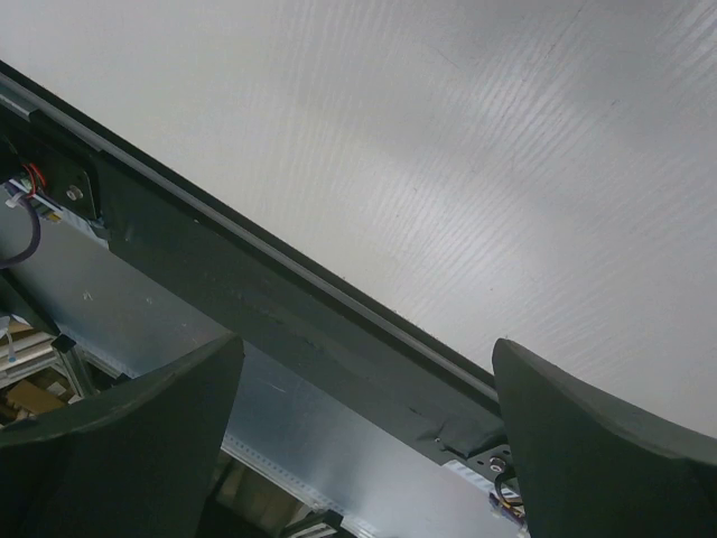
Is pixel (x=520, y=387) less than 30 centimeters out from the lens? Yep.
Camera distance of pixel (x=416, y=510)? No need to be exact. 57 centimeters.
What is the distance between the camera and pixel (x=123, y=519)? No need to be exact. 8 centimeters.
I need to know: is pixel (x=379, y=495) nearer the camera than pixel (x=402, y=452) is? Nope.
Tell me if pixel (x=37, y=259) is nearer to the camera than 21 centimeters. Nope.
Depth reading at pixel (x=70, y=83)? No need to be exact. 30 centimeters.
